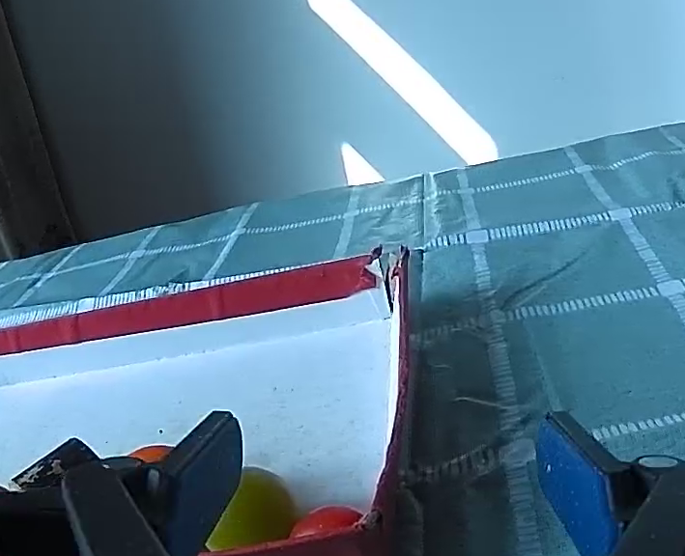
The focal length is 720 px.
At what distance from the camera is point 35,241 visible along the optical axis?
4.386ft

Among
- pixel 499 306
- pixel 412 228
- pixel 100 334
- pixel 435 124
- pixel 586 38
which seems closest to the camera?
pixel 499 306

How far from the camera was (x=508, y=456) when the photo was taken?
24.7 cm

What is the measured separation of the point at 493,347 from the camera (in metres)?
0.32

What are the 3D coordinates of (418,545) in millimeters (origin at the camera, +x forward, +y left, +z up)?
(220, -23, -86)

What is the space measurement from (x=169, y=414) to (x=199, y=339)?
57mm

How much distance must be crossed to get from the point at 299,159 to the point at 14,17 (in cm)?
64.8

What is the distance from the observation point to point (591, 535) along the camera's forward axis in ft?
0.33

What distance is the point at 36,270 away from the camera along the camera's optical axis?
0.61 metres

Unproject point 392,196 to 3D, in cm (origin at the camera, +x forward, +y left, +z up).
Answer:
(56.5, -3.9, 6.4)

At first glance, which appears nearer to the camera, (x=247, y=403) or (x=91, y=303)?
(x=247, y=403)

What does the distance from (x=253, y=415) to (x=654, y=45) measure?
818 millimetres

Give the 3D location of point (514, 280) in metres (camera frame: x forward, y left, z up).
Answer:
(0.373, -0.090, -0.001)

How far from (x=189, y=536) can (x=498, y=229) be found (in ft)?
1.21

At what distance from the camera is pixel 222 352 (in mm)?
370

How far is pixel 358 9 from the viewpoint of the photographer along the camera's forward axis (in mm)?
1022

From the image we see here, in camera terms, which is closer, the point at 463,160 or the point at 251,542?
the point at 251,542

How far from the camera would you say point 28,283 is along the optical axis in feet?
1.91

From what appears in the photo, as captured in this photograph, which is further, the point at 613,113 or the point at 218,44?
the point at 218,44

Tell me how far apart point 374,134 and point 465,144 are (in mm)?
144

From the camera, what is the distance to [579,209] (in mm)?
446

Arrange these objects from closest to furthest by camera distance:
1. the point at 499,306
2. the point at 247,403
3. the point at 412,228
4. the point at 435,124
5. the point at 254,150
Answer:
the point at 247,403
the point at 499,306
the point at 412,228
the point at 435,124
the point at 254,150

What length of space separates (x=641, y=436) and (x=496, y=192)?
0.986 ft
